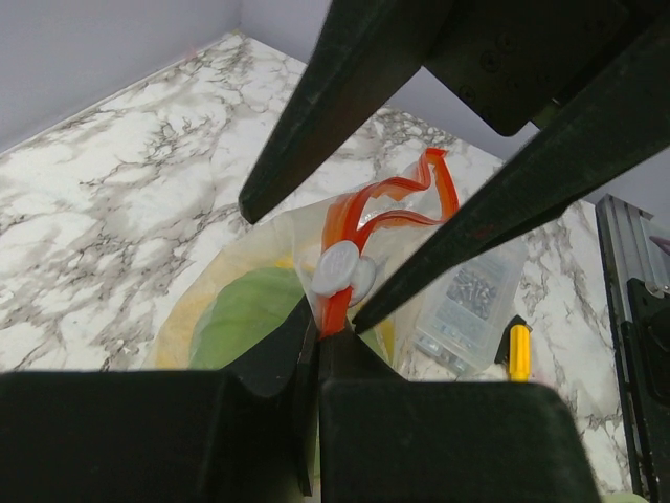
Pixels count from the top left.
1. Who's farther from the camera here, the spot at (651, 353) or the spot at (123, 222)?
spot at (651, 353)
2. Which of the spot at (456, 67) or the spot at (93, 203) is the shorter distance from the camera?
spot at (456, 67)
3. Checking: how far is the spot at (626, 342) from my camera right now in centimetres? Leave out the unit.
50.8
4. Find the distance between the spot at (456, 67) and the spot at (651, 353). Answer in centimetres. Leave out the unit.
53.3
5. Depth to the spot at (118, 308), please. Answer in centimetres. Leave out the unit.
35.1
